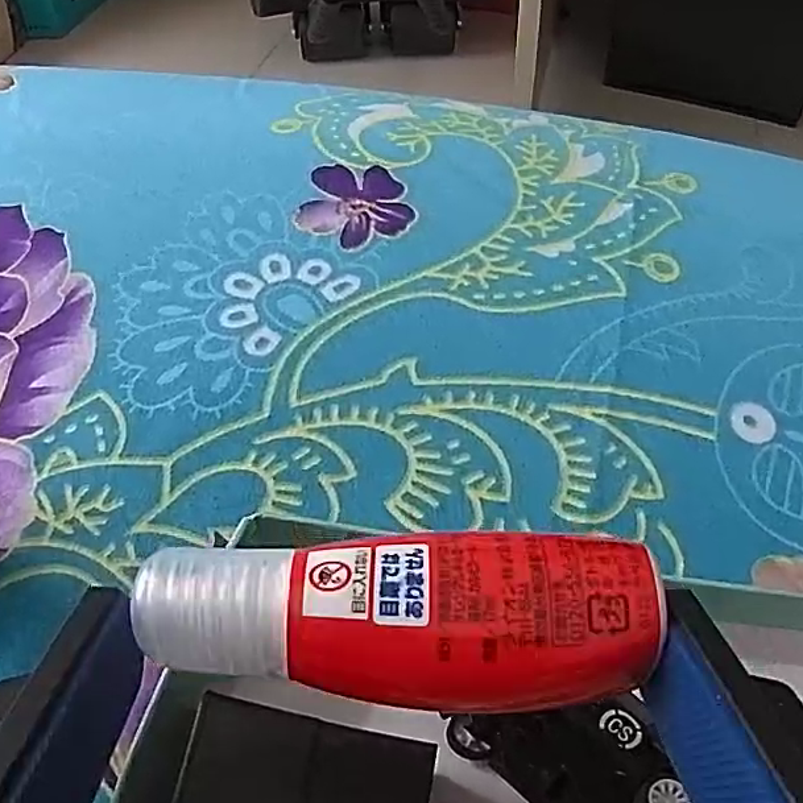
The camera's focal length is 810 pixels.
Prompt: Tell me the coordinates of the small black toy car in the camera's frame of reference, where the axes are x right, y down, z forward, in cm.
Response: (4.3, 7.7, 14.6)

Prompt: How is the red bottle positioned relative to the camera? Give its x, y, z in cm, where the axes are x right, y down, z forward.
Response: (1.3, 3.1, 10.4)

